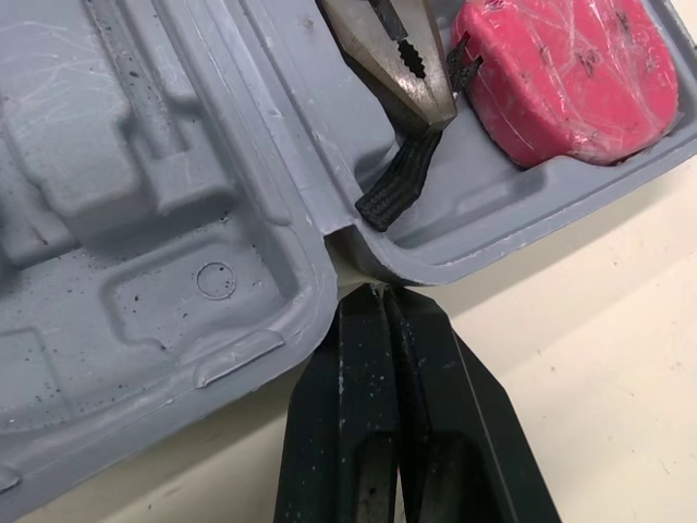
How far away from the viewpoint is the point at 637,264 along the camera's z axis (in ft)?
0.433

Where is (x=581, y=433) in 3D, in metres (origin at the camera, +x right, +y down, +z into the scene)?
(0.062, 0.045, 0.112)

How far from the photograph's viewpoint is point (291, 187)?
8.0 cm

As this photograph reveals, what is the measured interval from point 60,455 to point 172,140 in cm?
5.7

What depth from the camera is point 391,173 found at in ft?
0.289

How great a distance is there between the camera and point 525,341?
11.3 centimetres

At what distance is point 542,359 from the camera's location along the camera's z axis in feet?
0.374

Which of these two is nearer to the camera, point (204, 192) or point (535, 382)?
point (204, 192)

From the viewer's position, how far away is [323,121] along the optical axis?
0.276 feet

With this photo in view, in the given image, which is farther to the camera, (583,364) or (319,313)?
(583,364)

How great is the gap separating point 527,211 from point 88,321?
94 mm

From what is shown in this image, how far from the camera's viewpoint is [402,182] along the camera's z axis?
0.087 meters

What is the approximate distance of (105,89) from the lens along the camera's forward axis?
0.246ft

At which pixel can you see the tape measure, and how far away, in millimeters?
[565,77], 103 millimeters

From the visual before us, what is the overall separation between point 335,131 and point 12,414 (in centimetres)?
7.6

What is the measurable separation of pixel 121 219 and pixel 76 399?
0.032m

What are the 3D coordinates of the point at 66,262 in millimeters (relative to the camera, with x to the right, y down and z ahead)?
(-54, 0, 80)
